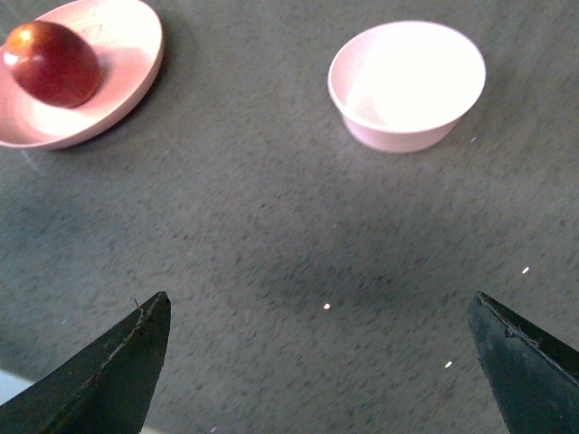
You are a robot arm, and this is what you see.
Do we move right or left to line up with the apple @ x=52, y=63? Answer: The apple @ x=52, y=63? left.
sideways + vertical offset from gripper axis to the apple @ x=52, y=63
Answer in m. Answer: Move the gripper 0.24 metres to the left and 0.03 metres up.
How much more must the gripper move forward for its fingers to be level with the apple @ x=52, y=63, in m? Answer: 0.29 metres.
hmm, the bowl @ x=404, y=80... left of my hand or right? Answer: From what I can see, right.
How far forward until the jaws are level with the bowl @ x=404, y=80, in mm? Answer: About 282 millimetres.
